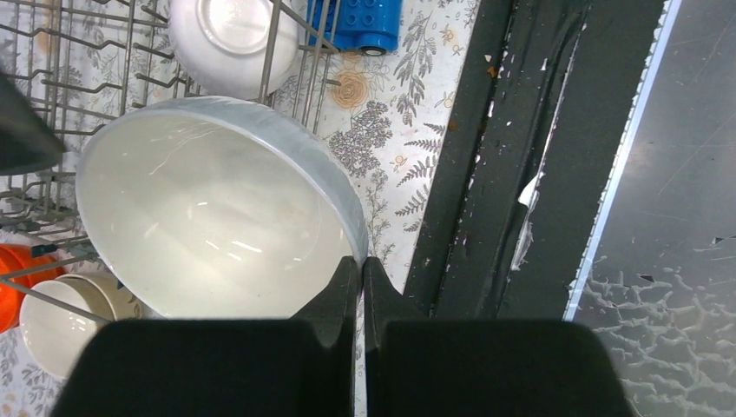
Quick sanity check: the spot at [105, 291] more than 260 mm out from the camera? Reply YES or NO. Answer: YES
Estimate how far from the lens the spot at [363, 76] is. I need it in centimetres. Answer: 38.5 cm
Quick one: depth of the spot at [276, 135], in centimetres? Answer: 12.8 cm
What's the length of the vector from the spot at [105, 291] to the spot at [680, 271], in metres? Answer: 0.597 m
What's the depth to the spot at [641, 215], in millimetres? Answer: 336 mm
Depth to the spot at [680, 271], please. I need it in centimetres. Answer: 33.4 cm
